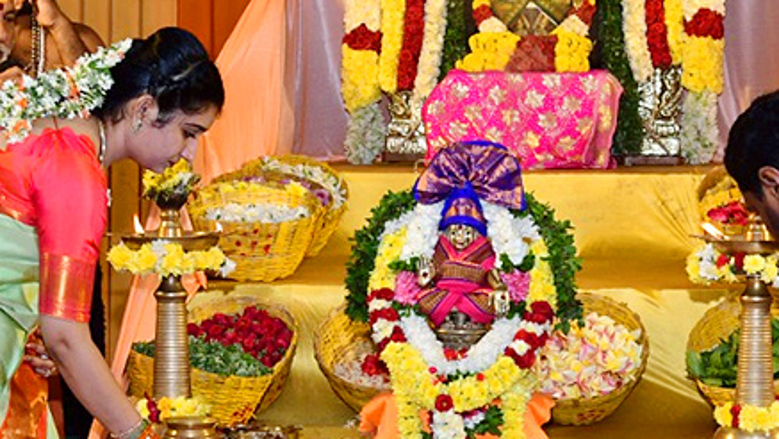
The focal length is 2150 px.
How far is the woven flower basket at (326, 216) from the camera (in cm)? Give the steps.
Edge pixels: (268, 155), (319, 254)
True size ≈ 33.6 cm
Size in the image = √((319 − 268)² + (254 − 155)²) = 111 px
Depth = focal length × true size / size in the image = 2150 × 33.6 / 111 = 650.8 cm
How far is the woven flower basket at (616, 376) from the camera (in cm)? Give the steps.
Edge pixels: (628, 307), (557, 425)
True size ≈ 37.9 cm
Size in the image = √((628 − 557)² + (425 − 307)²) = 138 px
Depth = focal length × true size / size in the image = 2150 × 37.9 / 138 = 590.5 cm
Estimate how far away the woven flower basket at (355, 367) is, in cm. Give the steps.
Edge pixels: (329, 317), (372, 398)
True size ≈ 25.0 cm
Size in the image = √((372 − 329)² + (398 − 317)²) = 92 px
Depth = focal length × true size / size in the image = 2150 × 25.0 / 92 = 584.2 cm
